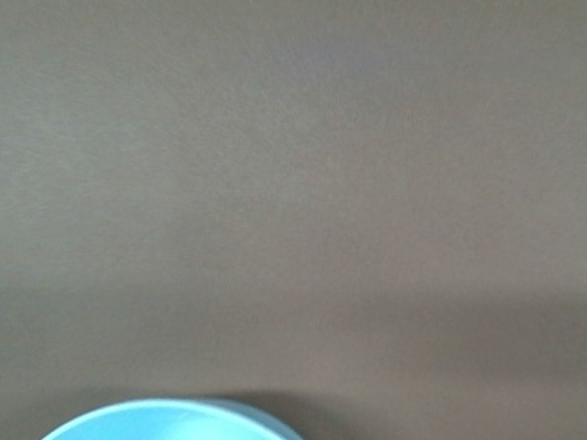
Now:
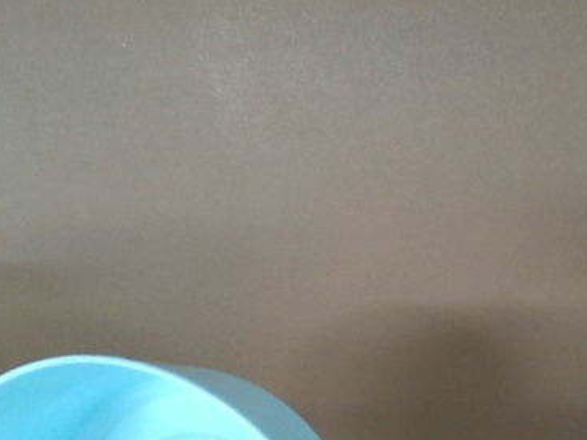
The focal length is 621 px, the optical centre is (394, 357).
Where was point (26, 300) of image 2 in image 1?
out of view
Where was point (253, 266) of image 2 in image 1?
out of view
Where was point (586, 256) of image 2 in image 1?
[71, 342]
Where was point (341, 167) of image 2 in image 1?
out of view
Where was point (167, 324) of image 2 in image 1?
out of view
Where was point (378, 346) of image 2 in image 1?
out of view
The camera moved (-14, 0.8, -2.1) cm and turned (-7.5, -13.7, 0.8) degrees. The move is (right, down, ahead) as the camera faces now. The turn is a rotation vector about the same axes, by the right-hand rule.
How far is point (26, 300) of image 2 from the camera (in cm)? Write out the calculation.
In image 1: out of view, so can't triangulate
Estimated depth ≈ 33.0 cm
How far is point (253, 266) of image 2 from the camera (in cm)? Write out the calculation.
In image 1: out of view, so can't triangulate
Estimated depth ≈ 29.4 cm
